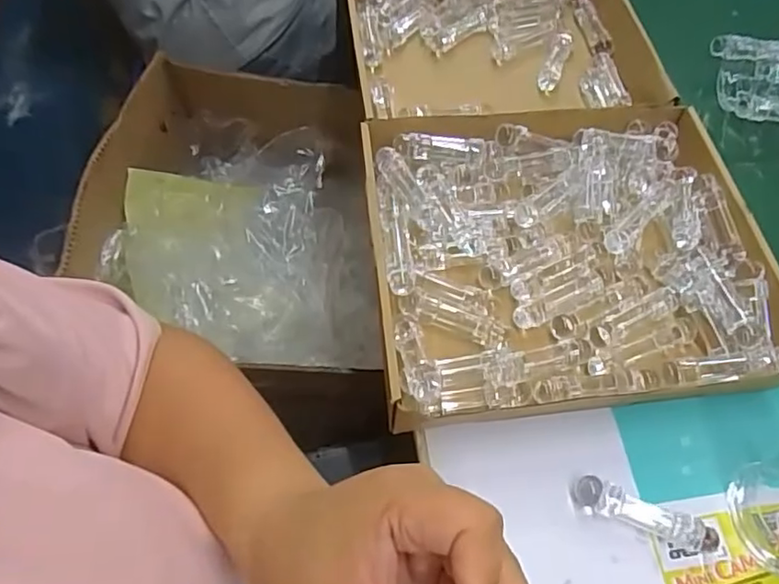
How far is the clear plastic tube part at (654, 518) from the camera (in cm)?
40.9
